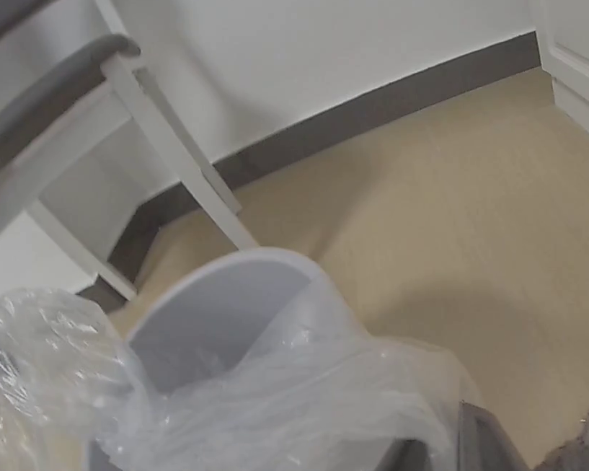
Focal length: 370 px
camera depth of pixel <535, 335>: 341 mm.
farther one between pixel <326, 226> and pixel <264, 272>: Pixel <326, 226>.
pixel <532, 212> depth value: 453 mm.
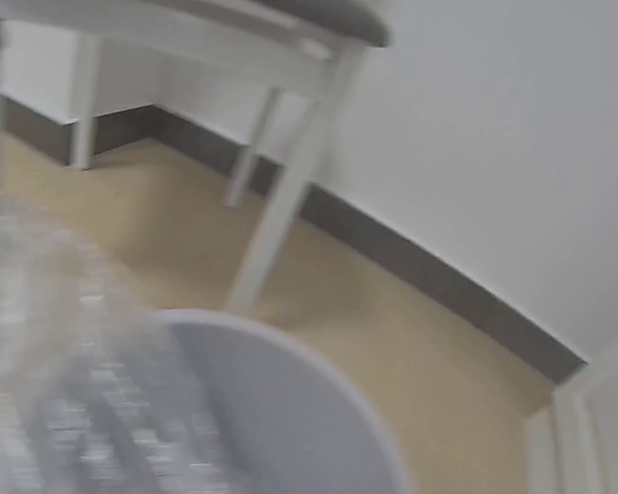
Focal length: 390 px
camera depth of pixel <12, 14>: 269 mm.
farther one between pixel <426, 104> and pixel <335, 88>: Pixel <426, 104>.
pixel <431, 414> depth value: 604 mm.
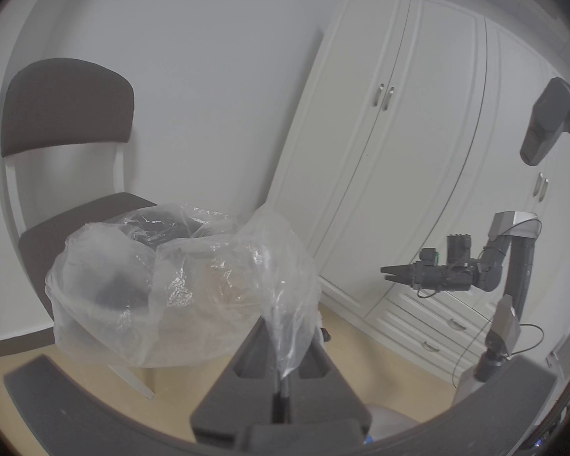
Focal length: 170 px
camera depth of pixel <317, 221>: 848 mm.
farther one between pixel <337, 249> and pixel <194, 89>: Pixel <337, 249>.
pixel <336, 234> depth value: 810 mm.
